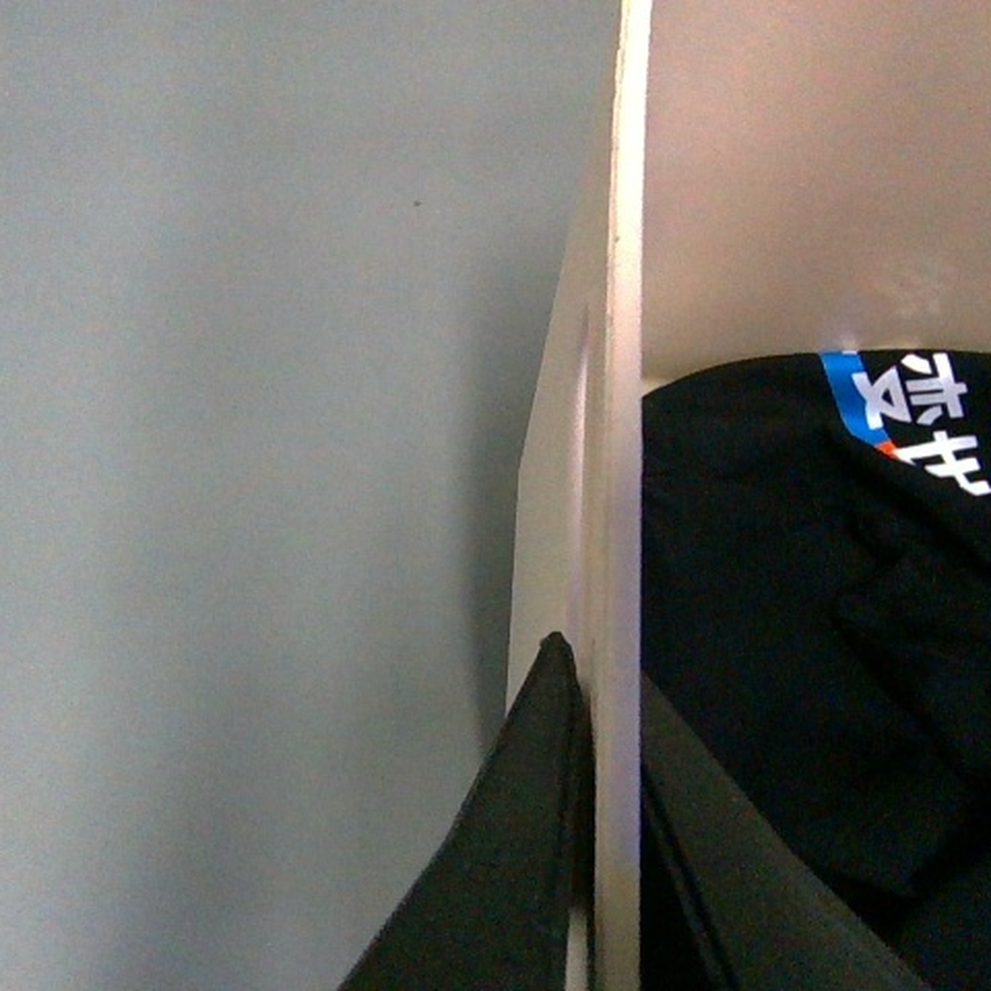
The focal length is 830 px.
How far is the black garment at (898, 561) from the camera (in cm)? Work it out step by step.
Real span ≈ 19.0 cm
Opposite edges: (898, 352), (898, 928)
Span in pixels = 928 − 352 = 576 px
Distance = focal length × real span ÷ span in pixels = 830 × 19.0 ÷ 576 = 27.4 cm
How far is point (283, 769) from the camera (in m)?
0.317
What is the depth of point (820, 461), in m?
0.287
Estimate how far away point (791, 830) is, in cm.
25.2
